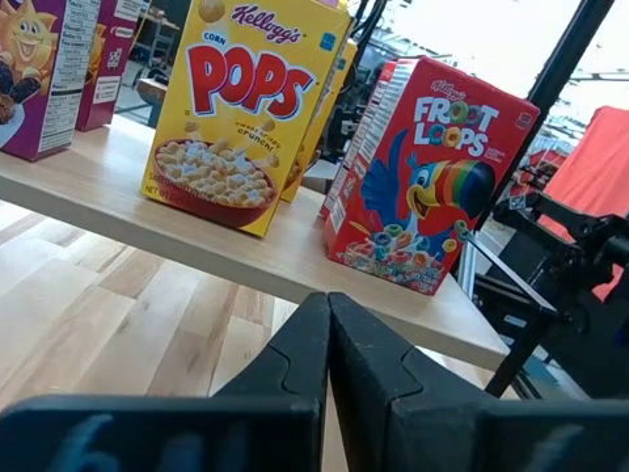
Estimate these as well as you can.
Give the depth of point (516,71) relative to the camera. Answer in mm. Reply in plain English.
In camera coordinates, point (516,71) has a depth of 4293 millimetres.
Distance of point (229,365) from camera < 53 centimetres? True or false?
true
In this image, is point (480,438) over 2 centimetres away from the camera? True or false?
true
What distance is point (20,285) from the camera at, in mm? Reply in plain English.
In this image, the depth of point (20,285) is roughly 342 millimetres.
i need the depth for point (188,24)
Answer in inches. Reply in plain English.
Along the camera's viewing axis, point (188,24) is 7.9 inches out.
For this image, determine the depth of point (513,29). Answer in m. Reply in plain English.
The distance from the camera to point (513,29) is 4.134 metres.
